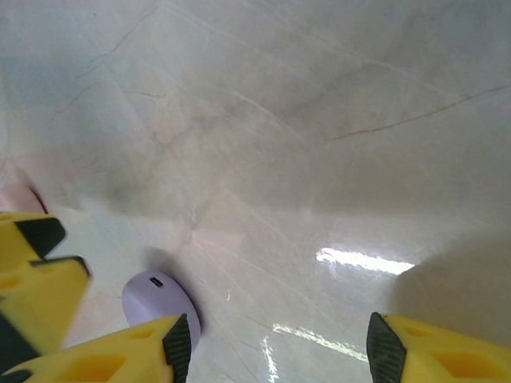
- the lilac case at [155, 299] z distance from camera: 6 inches.
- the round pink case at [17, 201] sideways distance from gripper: Left by 8 inches.
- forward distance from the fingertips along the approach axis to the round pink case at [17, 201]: 7 inches.
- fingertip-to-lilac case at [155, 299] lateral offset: Left by 2 inches.
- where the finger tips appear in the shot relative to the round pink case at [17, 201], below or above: Below.
